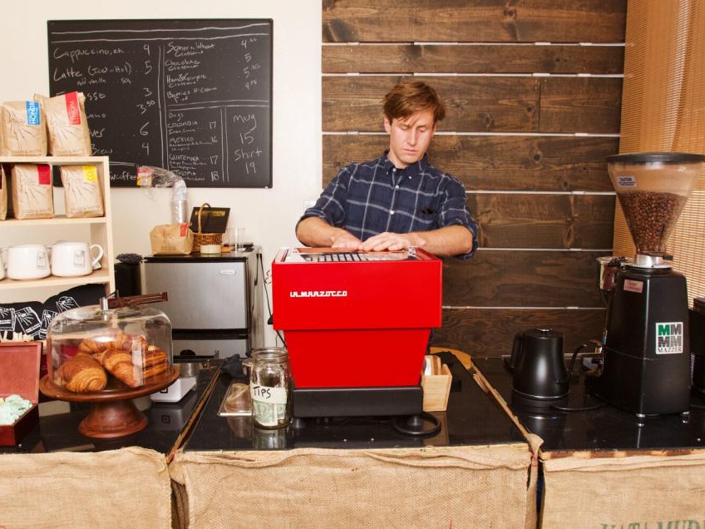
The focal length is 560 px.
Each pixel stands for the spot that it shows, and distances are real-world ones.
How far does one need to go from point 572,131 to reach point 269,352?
251cm

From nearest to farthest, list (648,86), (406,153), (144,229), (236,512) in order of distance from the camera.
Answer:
(236,512) < (406,153) < (648,86) < (144,229)

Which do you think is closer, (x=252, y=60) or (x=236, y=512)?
(x=236, y=512)

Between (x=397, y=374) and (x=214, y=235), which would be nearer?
(x=397, y=374)

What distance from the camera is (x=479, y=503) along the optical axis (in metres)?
1.12

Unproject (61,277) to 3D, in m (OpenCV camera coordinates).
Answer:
(-1.12, 0.05, 2.17)

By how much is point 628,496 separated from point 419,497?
16.7 inches

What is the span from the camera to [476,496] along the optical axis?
1.12 m

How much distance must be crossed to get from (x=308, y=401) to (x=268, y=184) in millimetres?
2223

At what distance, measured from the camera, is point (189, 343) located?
2.78m

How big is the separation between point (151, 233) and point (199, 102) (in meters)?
0.86

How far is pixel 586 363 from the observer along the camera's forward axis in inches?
63.3

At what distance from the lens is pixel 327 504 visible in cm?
112

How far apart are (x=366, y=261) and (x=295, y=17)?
8.12 feet

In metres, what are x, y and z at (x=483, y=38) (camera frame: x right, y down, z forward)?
(0.71, -1.23, 3.01)

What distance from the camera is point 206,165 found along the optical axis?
3.23m

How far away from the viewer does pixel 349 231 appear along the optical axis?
91.9 inches

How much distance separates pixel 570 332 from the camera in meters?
3.16

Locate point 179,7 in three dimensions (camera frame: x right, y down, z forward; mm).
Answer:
(-976, -1450, 3160)

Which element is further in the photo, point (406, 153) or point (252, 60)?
point (252, 60)

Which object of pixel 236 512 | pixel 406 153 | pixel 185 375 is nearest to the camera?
pixel 236 512

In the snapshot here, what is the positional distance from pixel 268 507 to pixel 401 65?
8.25ft

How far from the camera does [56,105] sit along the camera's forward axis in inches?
82.1
